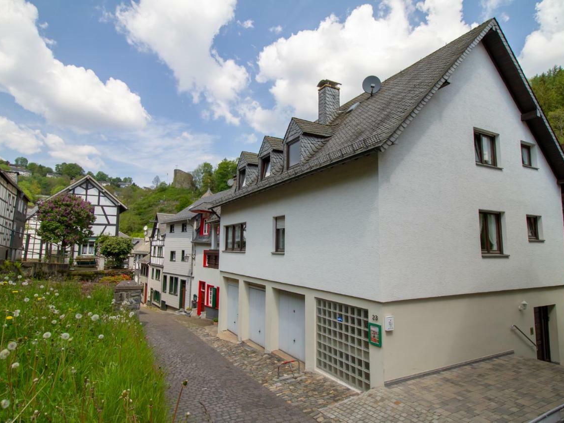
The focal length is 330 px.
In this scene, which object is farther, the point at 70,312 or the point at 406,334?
the point at 406,334

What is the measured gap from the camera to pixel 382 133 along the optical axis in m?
7.82

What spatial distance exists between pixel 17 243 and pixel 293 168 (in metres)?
26.2

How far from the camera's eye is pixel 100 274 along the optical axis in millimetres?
16393

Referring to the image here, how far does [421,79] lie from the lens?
31.7 ft

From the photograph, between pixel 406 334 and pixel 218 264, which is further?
pixel 218 264

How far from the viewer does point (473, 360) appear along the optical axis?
9149 millimetres

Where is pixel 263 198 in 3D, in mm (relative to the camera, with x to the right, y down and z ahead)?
(-752, -547, 13472)

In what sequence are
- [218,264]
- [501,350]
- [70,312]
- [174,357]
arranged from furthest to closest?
[218,264] > [174,357] > [501,350] > [70,312]

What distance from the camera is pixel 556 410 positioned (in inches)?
202

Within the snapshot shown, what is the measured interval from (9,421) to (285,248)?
9.59 m

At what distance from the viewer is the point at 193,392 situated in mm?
8366

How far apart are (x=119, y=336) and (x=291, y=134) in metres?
9.38

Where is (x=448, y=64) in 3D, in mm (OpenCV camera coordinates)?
(4399, -3906, 8874)

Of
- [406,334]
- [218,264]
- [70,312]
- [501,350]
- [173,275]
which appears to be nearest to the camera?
[70,312]

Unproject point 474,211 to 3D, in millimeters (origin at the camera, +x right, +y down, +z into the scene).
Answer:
(5458, -2, 9520)

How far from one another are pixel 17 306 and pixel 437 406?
790cm

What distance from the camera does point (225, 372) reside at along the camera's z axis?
1047cm

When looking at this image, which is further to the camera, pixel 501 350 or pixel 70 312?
pixel 501 350

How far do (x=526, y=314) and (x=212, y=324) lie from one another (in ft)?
55.5

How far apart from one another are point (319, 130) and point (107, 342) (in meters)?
9.89

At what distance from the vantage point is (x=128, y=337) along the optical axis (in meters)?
5.39

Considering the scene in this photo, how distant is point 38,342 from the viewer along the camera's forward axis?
3995mm
